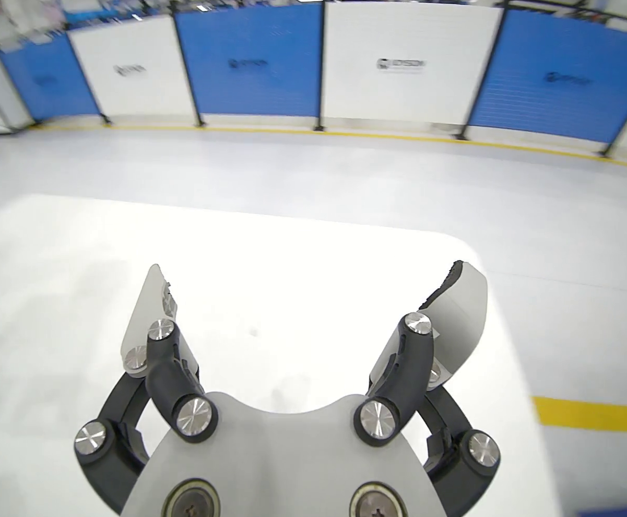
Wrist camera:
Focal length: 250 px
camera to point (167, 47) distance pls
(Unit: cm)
The z-distance from the camera to point (167, 47) is 217.8 centimeters.
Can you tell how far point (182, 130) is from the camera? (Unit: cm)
From where the picture was taken, point (182, 130) is about 249.4 centimeters away.
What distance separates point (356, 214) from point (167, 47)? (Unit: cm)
Point (356, 214) and point (167, 47) sit about 253.6 centimeters from each other.
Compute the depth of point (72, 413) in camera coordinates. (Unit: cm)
Looking through the camera, point (72, 413) is about 23.8 centimeters away.
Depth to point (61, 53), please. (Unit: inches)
Point (61, 53) is at a depth of 86.4 inches.
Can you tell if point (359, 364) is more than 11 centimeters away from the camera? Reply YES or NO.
YES
